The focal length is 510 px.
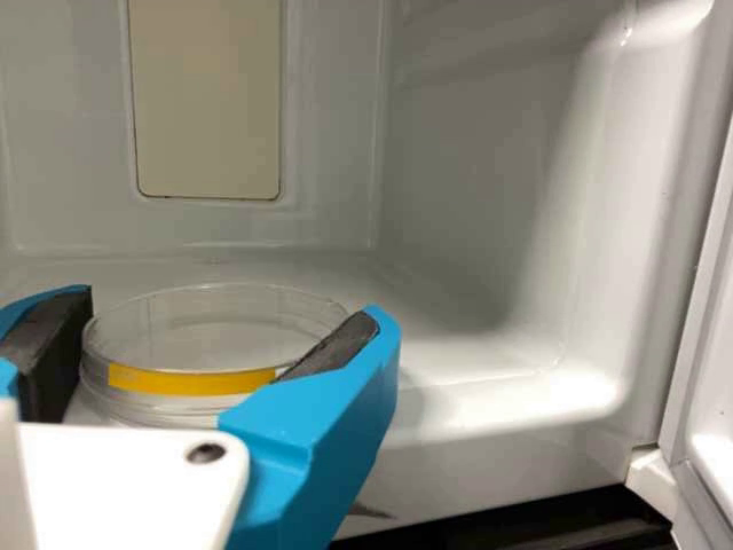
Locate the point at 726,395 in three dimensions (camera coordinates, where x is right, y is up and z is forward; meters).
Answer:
(0.084, -0.028, 0.121)

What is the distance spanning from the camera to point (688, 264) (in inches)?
4.98

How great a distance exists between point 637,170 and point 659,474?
7.9 cm

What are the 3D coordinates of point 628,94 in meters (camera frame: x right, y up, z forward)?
(0.068, 0.047, 0.135)

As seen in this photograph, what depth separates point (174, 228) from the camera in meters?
0.32

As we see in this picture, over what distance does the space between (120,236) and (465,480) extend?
25.9cm

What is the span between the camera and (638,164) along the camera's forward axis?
0.431ft

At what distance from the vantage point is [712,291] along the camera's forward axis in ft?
0.40

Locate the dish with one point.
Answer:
[212, 335]

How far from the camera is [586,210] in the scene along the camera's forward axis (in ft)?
0.49

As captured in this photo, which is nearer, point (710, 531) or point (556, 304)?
point (710, 531)

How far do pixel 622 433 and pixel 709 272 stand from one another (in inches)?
1.84

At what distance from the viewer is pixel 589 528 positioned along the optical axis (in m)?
0.14

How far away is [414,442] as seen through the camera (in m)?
0.12

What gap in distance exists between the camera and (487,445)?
12.8cm

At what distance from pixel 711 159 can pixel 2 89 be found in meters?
0.32
